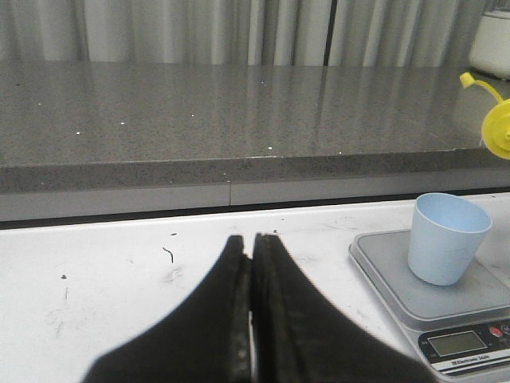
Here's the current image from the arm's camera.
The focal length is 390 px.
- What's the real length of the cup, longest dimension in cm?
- Roughly 10.2 centimeters
